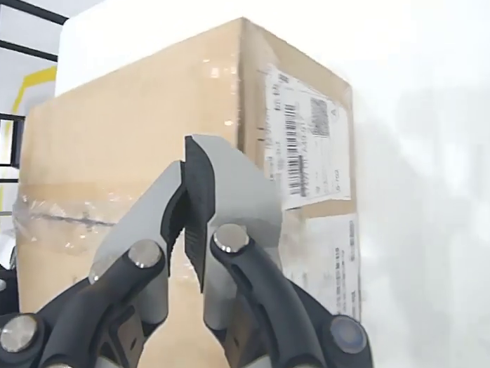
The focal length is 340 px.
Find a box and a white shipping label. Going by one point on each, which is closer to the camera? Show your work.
Box: pixel (97, 145), depth: about 27.4 cm
White shipping label: pixel (307, 129), depth: about 22.9 cm
Depths: 22.9 < 27.4
Closer to the camera: white shipping label
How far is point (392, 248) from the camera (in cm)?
27.2
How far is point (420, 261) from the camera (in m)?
0.26
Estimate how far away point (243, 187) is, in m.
0.10
